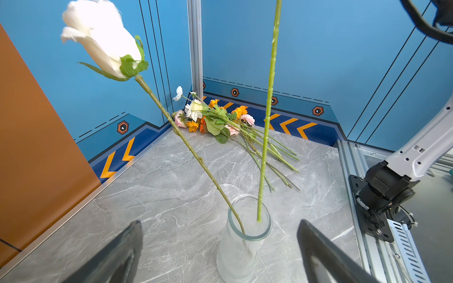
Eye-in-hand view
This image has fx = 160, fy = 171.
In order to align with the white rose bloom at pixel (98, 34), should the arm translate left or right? Left, as far as I can tell.
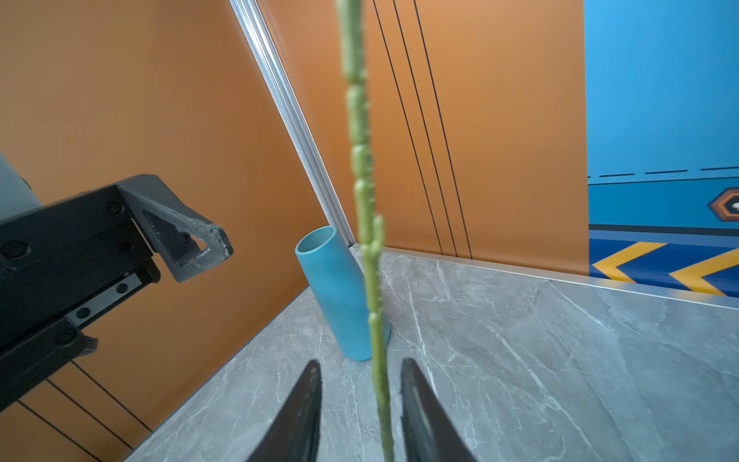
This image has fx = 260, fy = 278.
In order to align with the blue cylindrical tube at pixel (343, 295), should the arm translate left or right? Left, as far as I can tell.
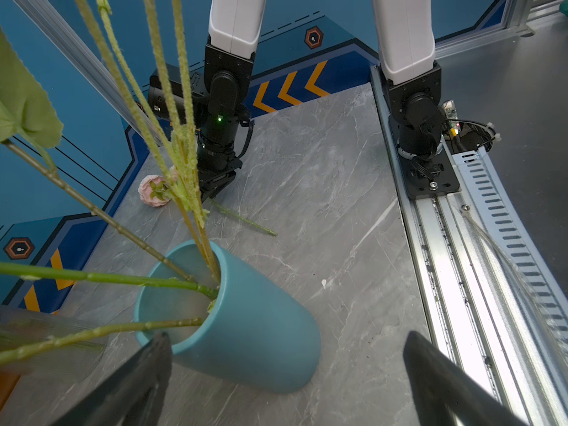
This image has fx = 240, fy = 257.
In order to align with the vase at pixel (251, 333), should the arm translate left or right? Left, as far as I can tell.
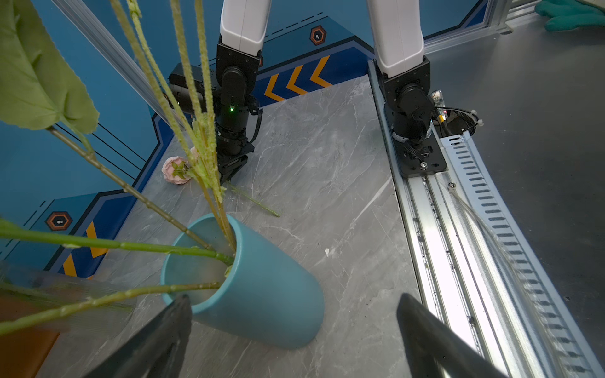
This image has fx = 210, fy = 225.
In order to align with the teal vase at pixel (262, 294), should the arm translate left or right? Left, as far as I can tell.
